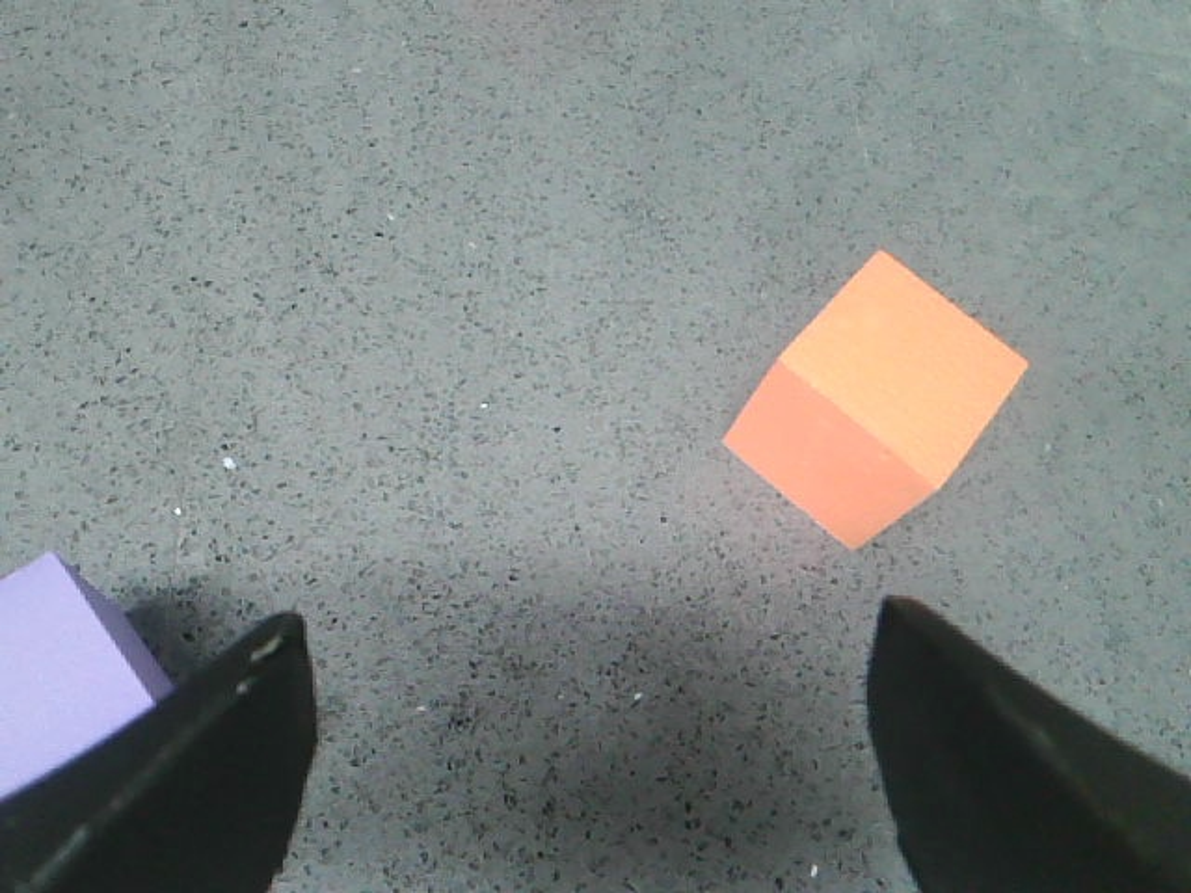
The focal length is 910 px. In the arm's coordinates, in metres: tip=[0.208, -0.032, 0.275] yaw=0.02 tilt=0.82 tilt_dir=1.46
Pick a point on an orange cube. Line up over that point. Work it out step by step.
Orange cube: pixel (862, 419)
Going straight down, the gripper lands at: (532, 792)
Error right in the picture ≈ 0.093 m
Error up in the picture ≈ 0.097 m
Picture right, in the arm's axes = (cos(yaw), sin(yaw)) = (cos(0.02), sin(0.02)) = (1.000, 0.020)
Picture up, in the arm's axes = (-sin(yaw), cos(yaw)) = (-0.020, 1.000)
Move = error right · picture right + error up · picture up = 0.093 · (1.000, 0.020) + 0.097 · (-0.020, 1.000) = (0.091, 0.099) m
New position = tip + move = (0.208, -0.032) + (0.091, 0.099) = (0.299, 0.067) m
Distance to move = √(0.091² + 0.099²) = 0.134 m
Lined up already (within 0.02 m)? 0.134 ≥ 0.02, so no
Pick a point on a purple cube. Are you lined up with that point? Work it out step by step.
Purple cube: pixel (80, 678)
Going straight down, the gripper lands at: (532, 792)
Error right in the picture ≈ -0.105 m
Error up in the picture ≈ 0.019 m
Picture right, in the arm's axes = (cos(yaw), sin(yaw)) = (cos(0.02), sin(0.02)) = (1.000, 0.020)
Picture up, in the arm's axes = (-sin(yaw), cos(yaw)) = (-0.020, 1.000)
Move = error right · picture right + error up · picture up = -0.105 · (1.000, 0.020) + 0.019 · (-0.020, 1.000) = (-0.105, 0.017) m
New position = tip + move = (0.208, -0.032) + (-0.105, 0.017) = (0.103, -0.015) m
Distance to move = √((-0.105)² + 0.017²) = 0.106 m
Lined up (within 0.02 m)? 0.106 ≥ 0.02, so no
